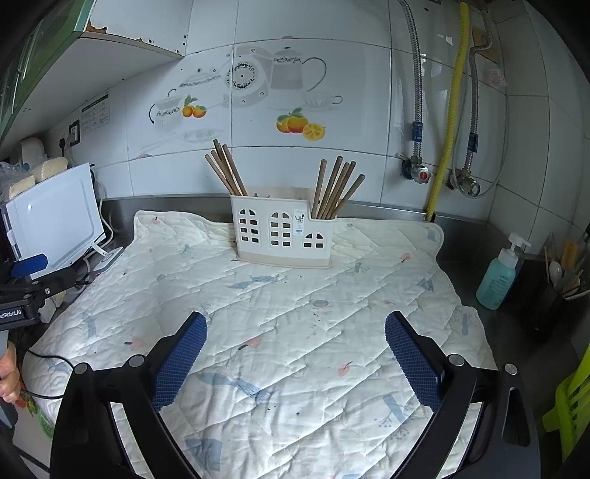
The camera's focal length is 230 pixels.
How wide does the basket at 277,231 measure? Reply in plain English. Best guess: 0.186 metres.
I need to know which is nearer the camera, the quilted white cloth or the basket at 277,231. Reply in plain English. The closer one is the quilted white cloth.
